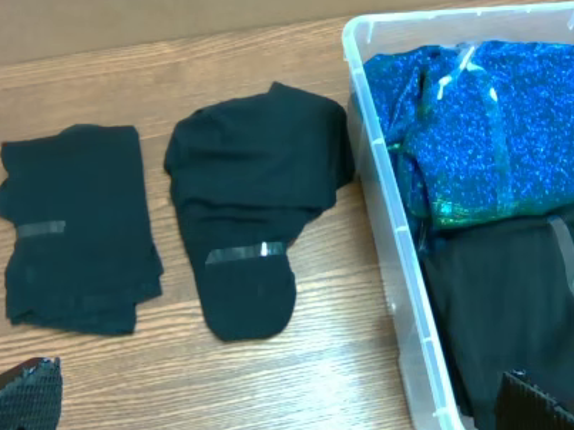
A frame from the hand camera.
Q1. Is the sparkly garment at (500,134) sitting left or right of the fingertips?
Options: right | left
A1. right

Q2. camera to the sparkly garment distance pls
Options: 21.1 in | 29.7 in | 15.0 in
A2. 15.0 in

